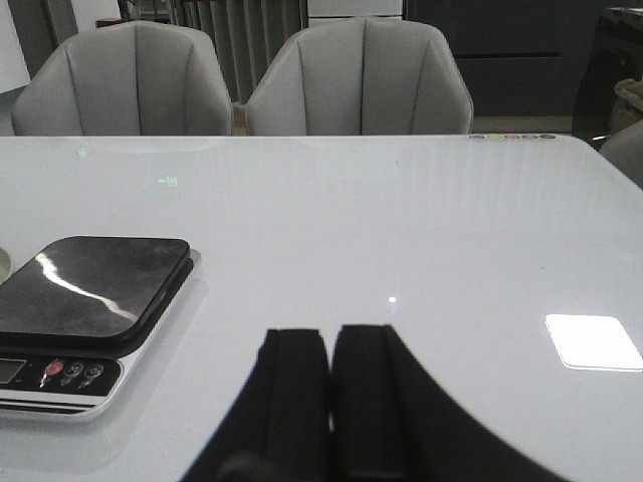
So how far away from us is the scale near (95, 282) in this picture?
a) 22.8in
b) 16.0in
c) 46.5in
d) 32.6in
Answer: b) 16.0in
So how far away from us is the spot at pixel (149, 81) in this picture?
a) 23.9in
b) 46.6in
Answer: b) 46.6in
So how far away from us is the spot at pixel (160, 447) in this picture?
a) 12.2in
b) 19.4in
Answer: a) 12.2in
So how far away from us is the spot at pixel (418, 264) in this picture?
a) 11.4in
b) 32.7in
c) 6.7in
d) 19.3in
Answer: d) 19.3in
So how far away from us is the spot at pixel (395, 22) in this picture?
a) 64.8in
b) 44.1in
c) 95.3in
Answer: b) 44.1in
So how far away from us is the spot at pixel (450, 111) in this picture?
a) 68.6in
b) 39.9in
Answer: b) 39.9in
